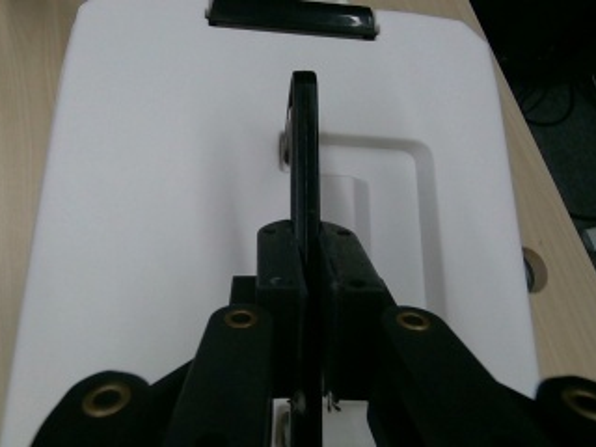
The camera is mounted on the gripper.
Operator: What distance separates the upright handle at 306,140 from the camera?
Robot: Approximately 0.106 m.
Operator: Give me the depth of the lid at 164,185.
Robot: Approximately 0.136 m.
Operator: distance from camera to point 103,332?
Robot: Approximately 0.113 m.
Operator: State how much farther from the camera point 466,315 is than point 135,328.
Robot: Approximately 0.023 m.
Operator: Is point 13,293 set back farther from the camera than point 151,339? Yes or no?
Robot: Yes.
